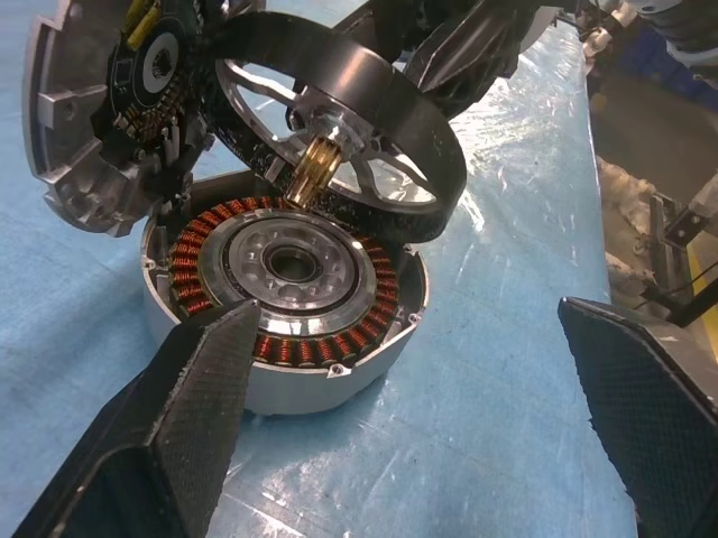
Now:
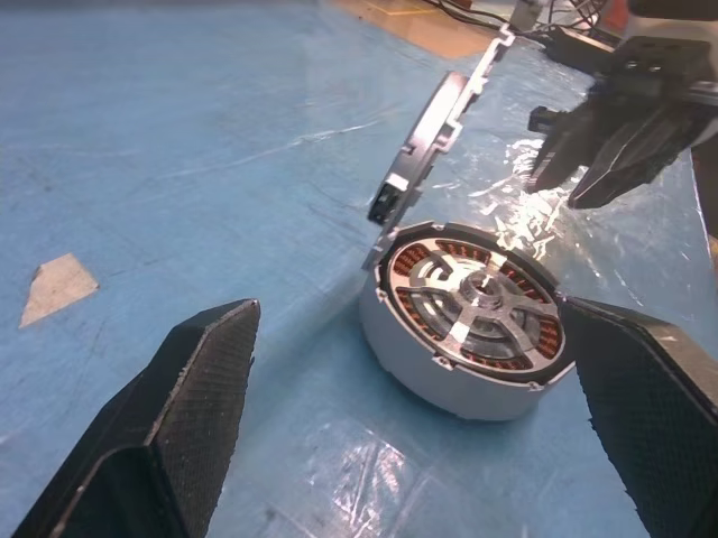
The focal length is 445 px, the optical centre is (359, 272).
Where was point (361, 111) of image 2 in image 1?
hidden
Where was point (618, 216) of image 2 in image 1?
[504, 149]
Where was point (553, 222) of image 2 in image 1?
hidden
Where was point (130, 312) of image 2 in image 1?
out of view
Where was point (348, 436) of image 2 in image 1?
hidden
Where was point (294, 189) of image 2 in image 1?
hidden
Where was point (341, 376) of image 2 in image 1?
[116, 375]
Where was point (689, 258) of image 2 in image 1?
[575, 188]
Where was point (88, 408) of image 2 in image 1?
out of view
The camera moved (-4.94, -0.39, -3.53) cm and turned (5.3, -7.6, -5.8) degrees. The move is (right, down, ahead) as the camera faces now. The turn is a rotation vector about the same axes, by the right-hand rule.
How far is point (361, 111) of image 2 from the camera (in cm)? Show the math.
In image 1: hidden, so can't triangulate
Estimated depth ≈ 35.9 cm
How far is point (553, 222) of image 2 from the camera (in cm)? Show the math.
In image 1: hidden, so can't triangulate
Estimated depth ≈ 31.2 cm
